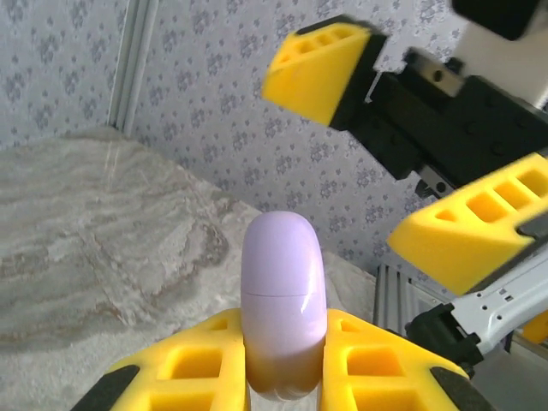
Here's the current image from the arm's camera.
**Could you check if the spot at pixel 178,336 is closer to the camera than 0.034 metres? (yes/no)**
no

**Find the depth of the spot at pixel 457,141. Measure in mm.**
169

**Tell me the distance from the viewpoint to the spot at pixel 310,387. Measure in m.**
0.074

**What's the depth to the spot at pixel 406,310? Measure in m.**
0.673

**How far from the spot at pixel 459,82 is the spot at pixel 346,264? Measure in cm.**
58.6

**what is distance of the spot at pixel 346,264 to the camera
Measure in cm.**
72.3

